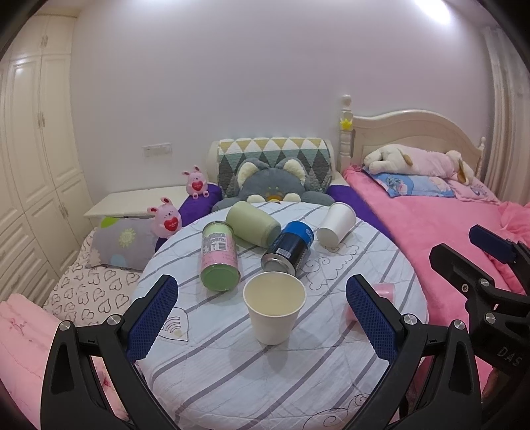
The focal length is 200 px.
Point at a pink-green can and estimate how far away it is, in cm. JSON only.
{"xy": [219, 274], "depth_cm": 31.2}
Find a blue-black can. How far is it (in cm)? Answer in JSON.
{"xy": [288, 253], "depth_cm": 33.2}
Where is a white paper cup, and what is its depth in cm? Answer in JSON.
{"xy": [341, 218], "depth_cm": 41.4}
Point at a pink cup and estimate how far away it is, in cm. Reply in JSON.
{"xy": [385, 290], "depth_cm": 23.5}
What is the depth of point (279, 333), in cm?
22.3
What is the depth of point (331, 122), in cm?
117.3
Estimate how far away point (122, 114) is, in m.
1.146
